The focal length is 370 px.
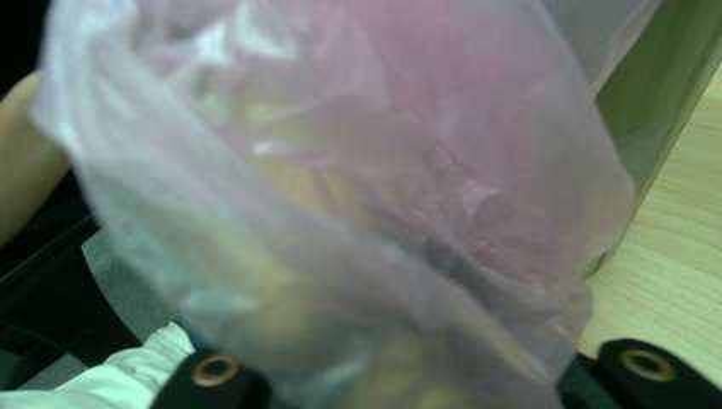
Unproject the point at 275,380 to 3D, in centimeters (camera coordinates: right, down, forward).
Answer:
(-1.6, 3.3, 6.8)

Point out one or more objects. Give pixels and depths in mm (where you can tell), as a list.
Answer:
- green bin wall (664, 94): 120 mm
- pink film (341, 195)

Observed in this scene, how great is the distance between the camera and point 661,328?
0.622 ft

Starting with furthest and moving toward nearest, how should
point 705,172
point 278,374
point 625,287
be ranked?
point 705,172 > point 625,287 > point 278,374

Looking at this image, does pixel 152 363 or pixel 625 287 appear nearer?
pixel 625 287

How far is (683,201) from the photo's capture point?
0.761ft

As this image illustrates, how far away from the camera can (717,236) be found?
21.2 centimetres

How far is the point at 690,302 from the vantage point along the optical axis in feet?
0.636

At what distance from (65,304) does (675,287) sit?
1.879ft

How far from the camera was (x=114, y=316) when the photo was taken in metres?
0.502

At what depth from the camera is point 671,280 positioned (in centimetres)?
20.3

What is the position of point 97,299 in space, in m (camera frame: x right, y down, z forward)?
(-0.336, 0.120, 0.470)

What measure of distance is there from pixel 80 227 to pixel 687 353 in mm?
534

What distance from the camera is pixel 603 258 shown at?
0.217m

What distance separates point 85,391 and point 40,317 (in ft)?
0.496

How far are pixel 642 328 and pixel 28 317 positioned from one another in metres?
0.560

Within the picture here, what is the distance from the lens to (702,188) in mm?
234

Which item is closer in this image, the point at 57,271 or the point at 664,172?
the point at 664,172
